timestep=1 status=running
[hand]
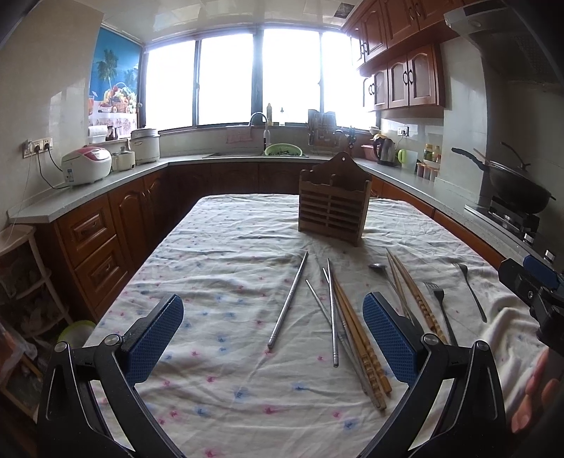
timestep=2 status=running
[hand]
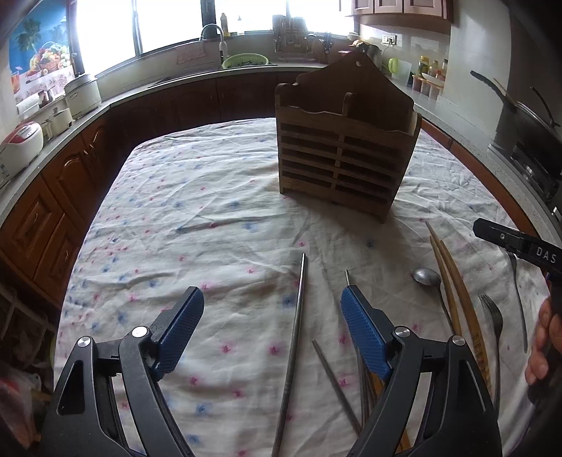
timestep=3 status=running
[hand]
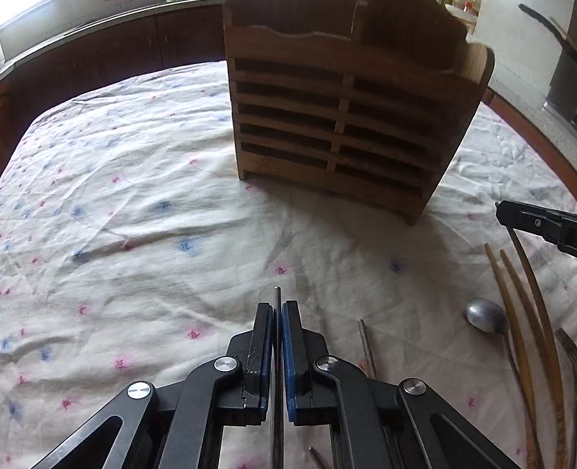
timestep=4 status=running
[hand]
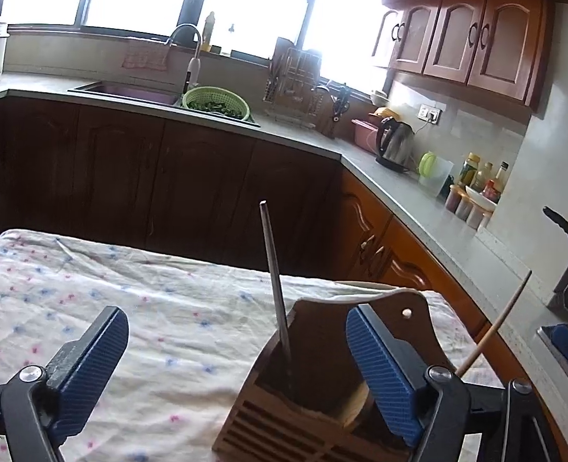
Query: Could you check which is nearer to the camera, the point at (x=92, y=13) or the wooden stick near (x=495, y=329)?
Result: The wooden stick near (x=495, y=329)
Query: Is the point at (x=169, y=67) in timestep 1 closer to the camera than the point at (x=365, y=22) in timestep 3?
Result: Nope
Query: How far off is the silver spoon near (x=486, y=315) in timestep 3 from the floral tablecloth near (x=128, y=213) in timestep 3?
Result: 10.3 inches
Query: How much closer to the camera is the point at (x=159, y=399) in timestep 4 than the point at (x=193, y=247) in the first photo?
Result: 6.5 inches
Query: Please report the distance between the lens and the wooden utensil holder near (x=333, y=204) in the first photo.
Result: 17.0 inches
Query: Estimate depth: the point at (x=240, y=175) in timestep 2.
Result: 12.1 inches
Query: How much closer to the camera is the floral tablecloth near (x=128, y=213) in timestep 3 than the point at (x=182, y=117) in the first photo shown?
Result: 71.2 inches
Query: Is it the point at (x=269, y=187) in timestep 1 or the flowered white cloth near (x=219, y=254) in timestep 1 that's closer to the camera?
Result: The flowered white cloth near (x=219, y=254) in timestep 1
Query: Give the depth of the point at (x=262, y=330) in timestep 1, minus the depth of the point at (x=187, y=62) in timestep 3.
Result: -29.9 inches
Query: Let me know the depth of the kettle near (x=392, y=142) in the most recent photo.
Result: 54.7 inches
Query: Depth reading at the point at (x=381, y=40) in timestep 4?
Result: 61.0 inches
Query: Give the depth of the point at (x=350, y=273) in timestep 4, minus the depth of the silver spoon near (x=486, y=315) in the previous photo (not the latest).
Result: 37.5 inches
